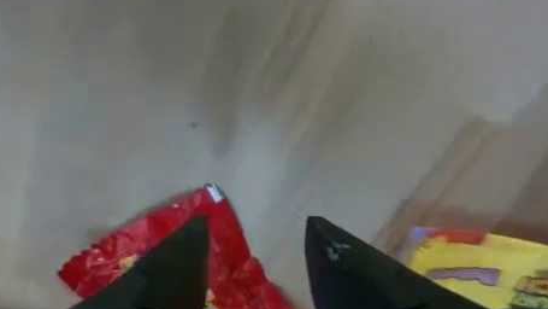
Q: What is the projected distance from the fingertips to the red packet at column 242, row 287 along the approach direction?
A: approx. 1.2 inches
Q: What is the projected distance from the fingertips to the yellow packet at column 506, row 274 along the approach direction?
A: approx. 0.5 inches
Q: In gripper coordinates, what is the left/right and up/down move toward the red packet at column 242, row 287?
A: 0.1 inches left; 1.6 inches down
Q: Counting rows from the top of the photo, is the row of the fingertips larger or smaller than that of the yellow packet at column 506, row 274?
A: smaller
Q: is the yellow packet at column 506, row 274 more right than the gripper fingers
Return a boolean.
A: true
